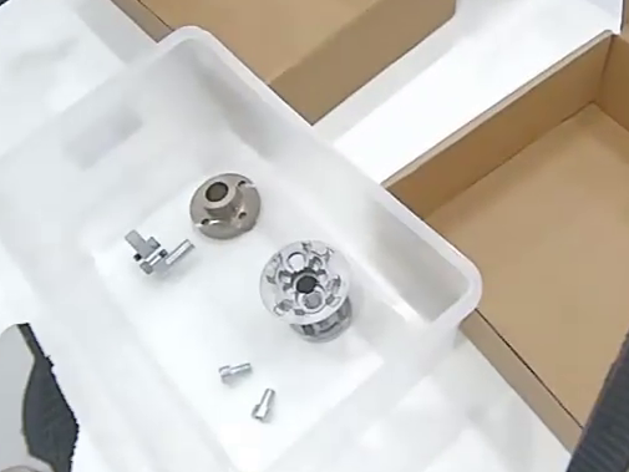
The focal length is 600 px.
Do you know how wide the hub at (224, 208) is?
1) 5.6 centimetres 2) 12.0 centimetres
1
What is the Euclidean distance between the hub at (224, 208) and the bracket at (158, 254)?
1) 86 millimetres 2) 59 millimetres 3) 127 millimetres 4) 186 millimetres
2
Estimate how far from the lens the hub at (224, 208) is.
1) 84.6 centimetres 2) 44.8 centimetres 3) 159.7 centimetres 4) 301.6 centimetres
2
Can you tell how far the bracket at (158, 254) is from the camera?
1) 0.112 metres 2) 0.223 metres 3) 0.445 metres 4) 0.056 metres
3
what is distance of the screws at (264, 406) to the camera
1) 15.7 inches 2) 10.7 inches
1
